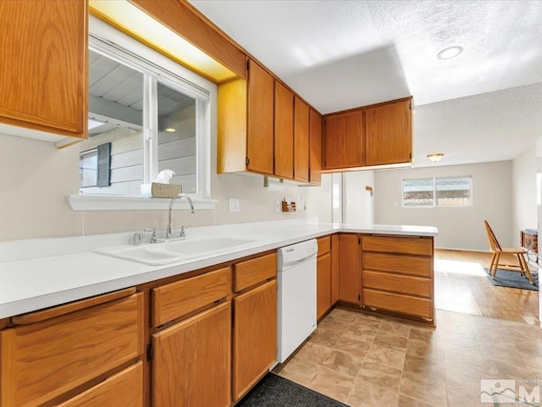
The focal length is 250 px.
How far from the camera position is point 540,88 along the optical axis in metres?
2.47

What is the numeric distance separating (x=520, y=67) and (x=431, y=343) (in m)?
2.35

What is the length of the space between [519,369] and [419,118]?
2829 millimetres

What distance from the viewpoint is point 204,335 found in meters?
1.14

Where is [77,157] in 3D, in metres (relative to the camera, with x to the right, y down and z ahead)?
(-0.97, -0.23, 1.29)

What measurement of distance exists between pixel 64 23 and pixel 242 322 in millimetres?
1528

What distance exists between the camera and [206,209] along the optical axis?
194cm

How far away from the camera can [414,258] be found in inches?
94.7

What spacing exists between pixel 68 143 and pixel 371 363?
7.46ft

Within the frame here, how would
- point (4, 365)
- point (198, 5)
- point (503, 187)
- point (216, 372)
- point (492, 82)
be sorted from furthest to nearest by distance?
1. point (503, 187)
2. point (492, 82)
3. point (198, 5)
4. point (216, 372)
5. point (4, 365)

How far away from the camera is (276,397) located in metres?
1.50

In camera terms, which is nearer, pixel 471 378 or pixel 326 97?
pixel 471 378

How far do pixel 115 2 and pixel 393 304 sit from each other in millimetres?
3071

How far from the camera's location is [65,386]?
722 mm

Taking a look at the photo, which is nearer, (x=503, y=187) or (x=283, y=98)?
(x=283, y=98)

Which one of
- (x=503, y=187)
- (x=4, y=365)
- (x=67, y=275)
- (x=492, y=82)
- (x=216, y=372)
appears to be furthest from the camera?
(x=503, y=187)

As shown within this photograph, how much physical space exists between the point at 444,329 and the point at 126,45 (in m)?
3.32

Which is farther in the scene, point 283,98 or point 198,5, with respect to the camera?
point 283,98

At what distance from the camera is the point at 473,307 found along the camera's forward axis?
2840 mm

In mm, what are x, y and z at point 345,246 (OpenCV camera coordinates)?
(806, 462, 2743)

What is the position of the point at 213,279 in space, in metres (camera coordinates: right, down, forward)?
(-0.27, 0.36, 1.19)

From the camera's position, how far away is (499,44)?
172 centimetres

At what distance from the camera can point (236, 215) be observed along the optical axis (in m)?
2.22
